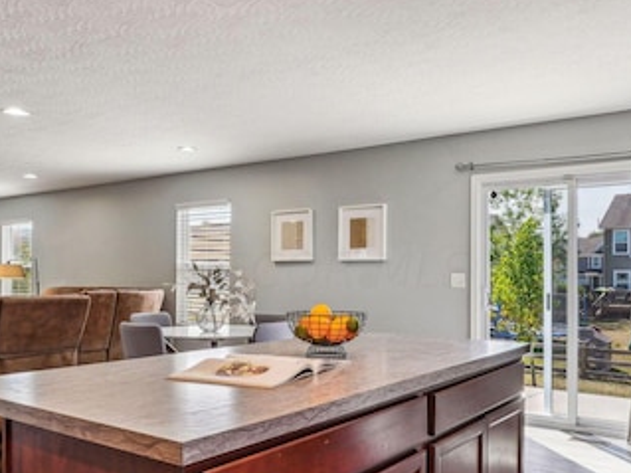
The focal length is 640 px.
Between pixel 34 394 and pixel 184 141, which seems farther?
pixel 184 141

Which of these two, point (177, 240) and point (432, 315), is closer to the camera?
point (432, 315)

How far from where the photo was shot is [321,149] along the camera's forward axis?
235 inches

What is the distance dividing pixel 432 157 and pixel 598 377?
2.20 m

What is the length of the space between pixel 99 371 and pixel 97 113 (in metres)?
3.31

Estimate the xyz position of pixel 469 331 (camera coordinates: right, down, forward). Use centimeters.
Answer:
(126, 78, 511)

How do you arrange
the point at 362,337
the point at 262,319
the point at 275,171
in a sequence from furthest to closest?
the point at 275,171
the point at 262,319
the point at 362,337

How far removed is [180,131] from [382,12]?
2.78 m

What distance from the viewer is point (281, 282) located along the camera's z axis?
6438 millimetres

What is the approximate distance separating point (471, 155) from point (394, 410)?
12.7 feet

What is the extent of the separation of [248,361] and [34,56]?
99.2 inches

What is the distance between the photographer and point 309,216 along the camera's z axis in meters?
6.23

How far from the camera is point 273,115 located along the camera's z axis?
4.77 meters

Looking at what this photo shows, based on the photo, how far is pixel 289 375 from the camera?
166 cm

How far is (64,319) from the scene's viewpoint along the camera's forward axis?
5509mm

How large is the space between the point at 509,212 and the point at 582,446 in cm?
186

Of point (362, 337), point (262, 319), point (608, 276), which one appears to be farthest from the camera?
point (262, 319)

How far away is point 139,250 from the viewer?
7.86 metres

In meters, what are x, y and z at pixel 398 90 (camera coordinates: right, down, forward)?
(0.53, -0.92, 4.07)

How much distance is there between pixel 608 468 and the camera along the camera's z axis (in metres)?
3.73

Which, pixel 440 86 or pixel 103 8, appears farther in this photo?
pixel 440 86

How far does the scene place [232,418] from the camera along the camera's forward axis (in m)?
1.26

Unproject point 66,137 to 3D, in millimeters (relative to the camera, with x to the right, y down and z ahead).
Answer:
(-2115, -833, 5591)
